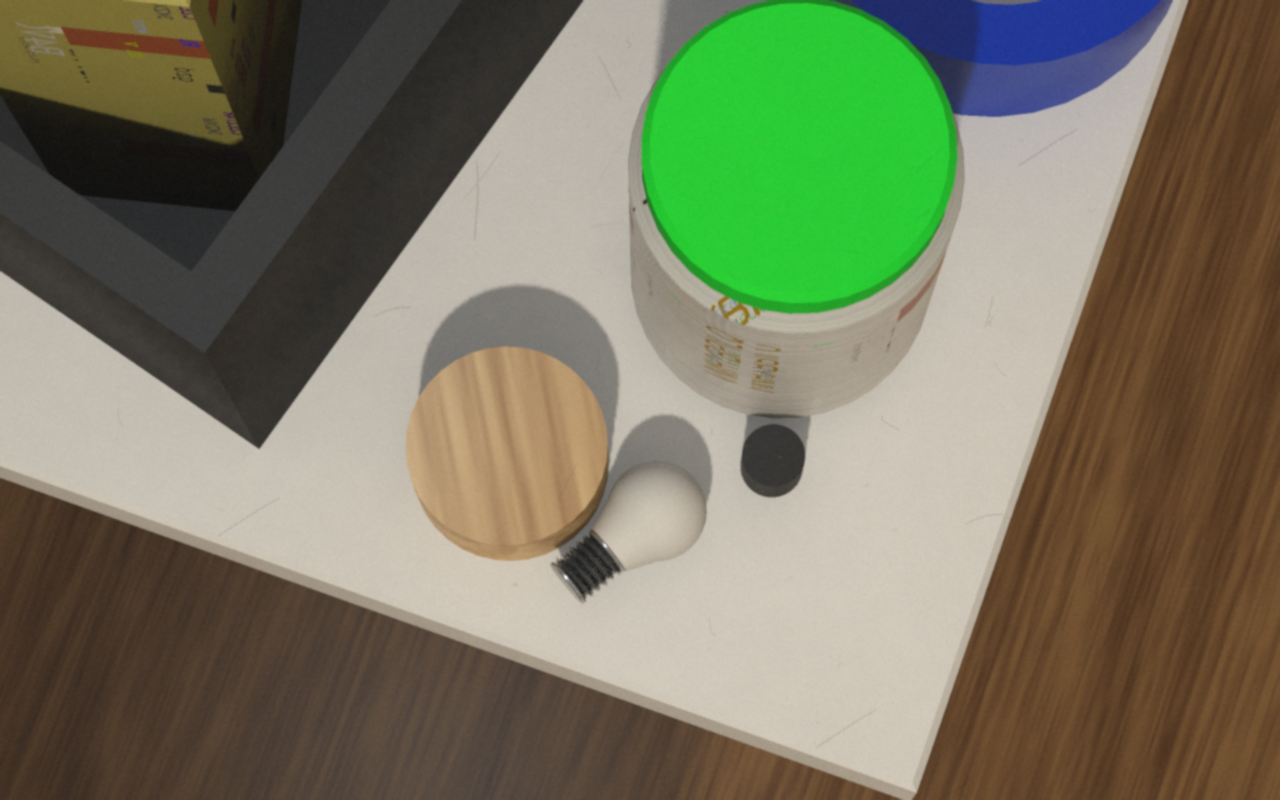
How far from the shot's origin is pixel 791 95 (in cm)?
84.6

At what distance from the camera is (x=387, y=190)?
911 millimetres

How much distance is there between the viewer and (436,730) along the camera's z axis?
1.84m

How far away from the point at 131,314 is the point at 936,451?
22.1cm

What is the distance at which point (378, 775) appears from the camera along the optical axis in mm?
1833

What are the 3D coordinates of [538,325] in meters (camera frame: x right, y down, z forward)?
(-0.027, -0.020, 0.967)

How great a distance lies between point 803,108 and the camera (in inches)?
33.30

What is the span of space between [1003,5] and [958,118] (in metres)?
0.05

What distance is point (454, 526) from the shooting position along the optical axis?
931 mm

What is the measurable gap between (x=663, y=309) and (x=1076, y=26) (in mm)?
132

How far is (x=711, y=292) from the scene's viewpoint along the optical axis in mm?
855

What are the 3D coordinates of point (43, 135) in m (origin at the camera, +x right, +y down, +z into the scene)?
(-0.148, -0.066, 0.913)

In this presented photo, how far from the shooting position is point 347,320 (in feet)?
3.16

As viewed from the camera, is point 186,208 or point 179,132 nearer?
point 179,132

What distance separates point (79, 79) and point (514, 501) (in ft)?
0.52

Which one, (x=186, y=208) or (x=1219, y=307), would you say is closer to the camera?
(x=186, y=208)

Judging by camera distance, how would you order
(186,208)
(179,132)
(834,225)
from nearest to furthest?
1. (834,225)
2. (179,132)
3. (186,208)
